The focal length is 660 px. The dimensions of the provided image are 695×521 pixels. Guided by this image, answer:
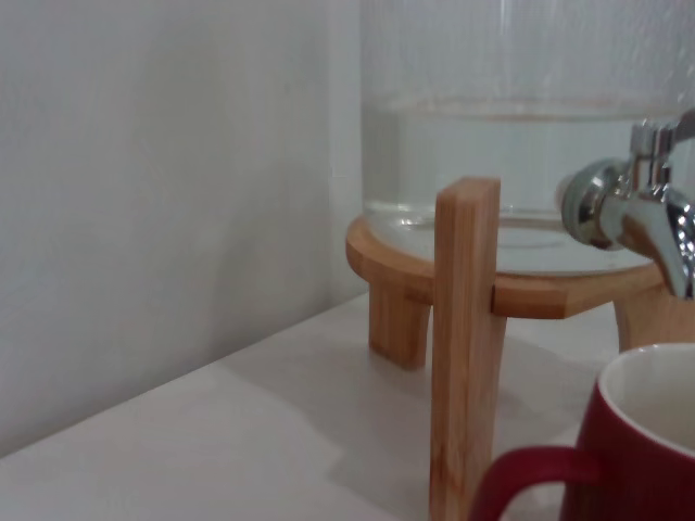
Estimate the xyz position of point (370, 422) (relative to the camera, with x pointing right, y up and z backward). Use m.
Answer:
(0.016, -0.084, -0.347)

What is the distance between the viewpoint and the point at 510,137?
0.825ft

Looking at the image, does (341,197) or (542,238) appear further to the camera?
(341,197)

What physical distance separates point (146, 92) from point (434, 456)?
0.756ft

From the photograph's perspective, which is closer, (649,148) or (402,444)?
(649,148)

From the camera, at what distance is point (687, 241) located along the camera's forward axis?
8.25 inches

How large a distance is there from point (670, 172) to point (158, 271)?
26.6 cm

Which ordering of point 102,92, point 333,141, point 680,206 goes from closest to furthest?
point 680,206 < point 102,92 < point 333,141

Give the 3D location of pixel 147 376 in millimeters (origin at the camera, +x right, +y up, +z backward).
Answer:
(-113, -66, -390)

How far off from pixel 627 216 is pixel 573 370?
19.3cm

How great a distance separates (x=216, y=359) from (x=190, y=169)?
4.99 inches

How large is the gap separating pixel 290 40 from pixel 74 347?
21.9 centimetres

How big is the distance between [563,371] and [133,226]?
26.2cm

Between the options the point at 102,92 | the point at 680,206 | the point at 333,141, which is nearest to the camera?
the point at 680,206

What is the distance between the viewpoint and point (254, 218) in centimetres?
42.1

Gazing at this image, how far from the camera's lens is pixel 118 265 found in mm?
358

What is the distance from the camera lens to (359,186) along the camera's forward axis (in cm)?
48.8

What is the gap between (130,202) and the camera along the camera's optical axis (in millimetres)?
354

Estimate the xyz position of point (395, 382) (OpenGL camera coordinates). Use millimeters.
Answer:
(32, -70, -386)

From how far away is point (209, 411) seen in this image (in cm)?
35.8

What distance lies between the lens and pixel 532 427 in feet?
1.123

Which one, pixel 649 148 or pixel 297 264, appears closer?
pixel 649 148

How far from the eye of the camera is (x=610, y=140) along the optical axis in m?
0.241
